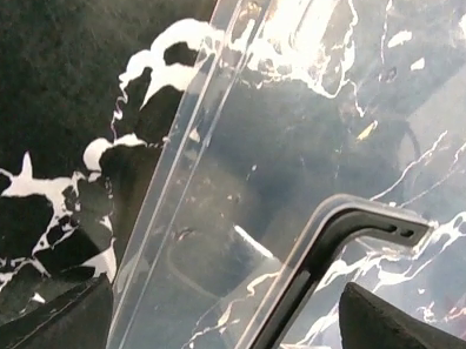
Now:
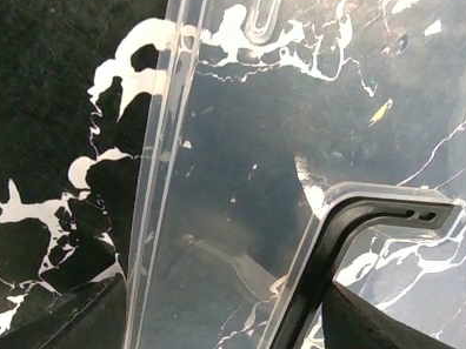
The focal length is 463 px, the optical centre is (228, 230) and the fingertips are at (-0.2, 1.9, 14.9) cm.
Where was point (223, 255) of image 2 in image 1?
[214, 249]
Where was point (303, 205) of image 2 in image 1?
[290, 209]
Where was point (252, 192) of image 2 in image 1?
[247, 191]
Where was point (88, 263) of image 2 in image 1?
[84, 246]
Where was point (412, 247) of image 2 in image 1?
[376, 259]
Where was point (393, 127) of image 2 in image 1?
[375, 146]
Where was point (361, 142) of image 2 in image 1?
[347, 157]
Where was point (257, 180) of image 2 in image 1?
[254, 181]
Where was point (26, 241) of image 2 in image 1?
[28, 217]
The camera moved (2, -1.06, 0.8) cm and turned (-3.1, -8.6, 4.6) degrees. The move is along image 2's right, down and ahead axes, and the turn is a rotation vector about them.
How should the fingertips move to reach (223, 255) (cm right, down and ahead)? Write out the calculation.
Match in image 1: (214, 249)
Lens distortion: small
Without the rotation = (214, 249) rotated by (3.1, 8.6, -4.6) degrees = (284, 222)
Parallax in x = 284 - 223 = 61 px
Pixels from centre = 284 - 228 = 56 px
Depth = (focal length * move right - pixels from centre * move ahead) / parallax = (463 * 2 - 56 * 0.8) / 61 = (926 - 44.8) / 61 = 881.2 / 61 = 14.4 cm
Right of the camera = (x - centre x) * depth / focal length = (223 - 228) * 14.4 / 463 = -0.2 cm
Down from the camera = (y - centre y) * depth / focal length = (255 - 230) * 14.4 / 463 = 0.8 cm
Offset = (right, down, depth) - fingertips = (-0.2, 0.8, 14.4) - (-0.2, 1.9, 14.9) = (0.0, -1.1, -0.5) cm
Between the fingers? maybe
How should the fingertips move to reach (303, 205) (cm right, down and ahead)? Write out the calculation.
Match in image 1: (290, 209)
Lens distortion: small
Without the rotation = (290, 209) rotated by (3.1, 8.6, -4.6) degrees = (360, 175)
Parallax in x = 360 - 303 = 57 px
Pixels from centre = 360 - 228 = 132 px
Depth = (focal length * move right - pixels from centre * move ahead) / parallax = (463 * 2 - 132 * 0.8) / 57 = (926 - 105.6) / 57 = 820.4 / 57 = 14.4 cm
Right of the camera = (x - centre x) * depth / focal length = (303 - 228) * 14.4 / 463 = 2.3 cm
Down from the camera = (y - centre y) * depth / focal length = (205 - 230) * 14.4 / 463 = -0.8 cm
Offset = (right, down, depth) - fingertips = (2.3, -0.8, 14.4) - (-0.2, 1.9, 14.9) = (2.5, -2.7, -0.5) cm
Between the fingers? no
